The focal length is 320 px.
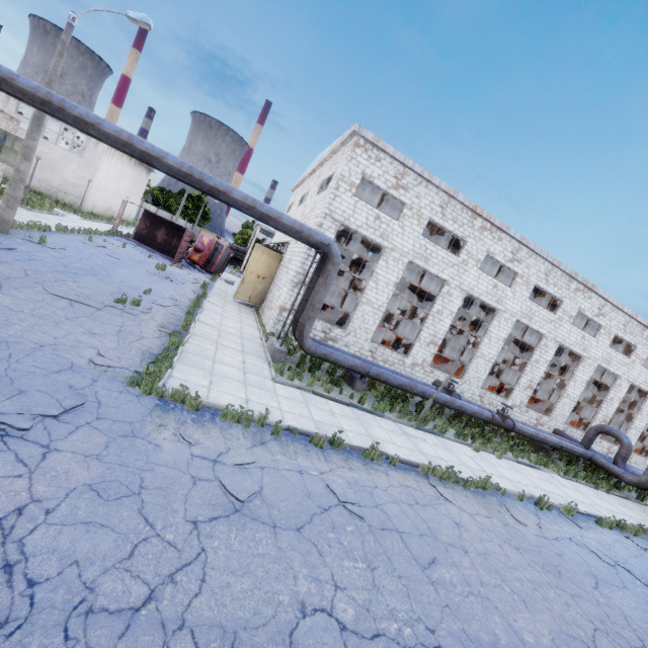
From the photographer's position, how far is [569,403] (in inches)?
960

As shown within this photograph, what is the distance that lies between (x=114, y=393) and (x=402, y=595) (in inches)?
237

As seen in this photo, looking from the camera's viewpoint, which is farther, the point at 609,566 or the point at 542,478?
the point at 542,478

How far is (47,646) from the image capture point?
8.61 ft

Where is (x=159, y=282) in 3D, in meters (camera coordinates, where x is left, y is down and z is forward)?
(8.90, -2.22, 17.53)

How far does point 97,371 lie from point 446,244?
28287mm

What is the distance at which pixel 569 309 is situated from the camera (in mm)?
22234

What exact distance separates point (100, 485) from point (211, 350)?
6.90 metres

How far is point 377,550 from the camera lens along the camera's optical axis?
5.37m

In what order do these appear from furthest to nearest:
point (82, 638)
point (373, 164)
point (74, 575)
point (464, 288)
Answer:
point (464, 288)
point (373, 164)
point (74, 575)
point (82, 638)

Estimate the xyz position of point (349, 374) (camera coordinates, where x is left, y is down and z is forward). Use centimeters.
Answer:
(-119, 231, 1493)

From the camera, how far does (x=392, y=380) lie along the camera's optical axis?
14.6 metres

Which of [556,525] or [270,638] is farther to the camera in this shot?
[556,525]

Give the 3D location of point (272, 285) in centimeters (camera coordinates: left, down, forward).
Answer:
(350, -267, 2216)

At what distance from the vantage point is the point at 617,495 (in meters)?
17.4

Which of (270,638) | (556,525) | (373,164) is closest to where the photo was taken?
(270,638)

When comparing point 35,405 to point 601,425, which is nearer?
point 35,405

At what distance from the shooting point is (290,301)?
1706 cm

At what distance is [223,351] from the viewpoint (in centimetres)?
1142

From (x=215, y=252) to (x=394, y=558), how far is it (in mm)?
30762

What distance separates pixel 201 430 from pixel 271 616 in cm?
339

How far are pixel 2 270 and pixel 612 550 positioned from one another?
66.1 ft

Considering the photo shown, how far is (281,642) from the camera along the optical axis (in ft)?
11.2
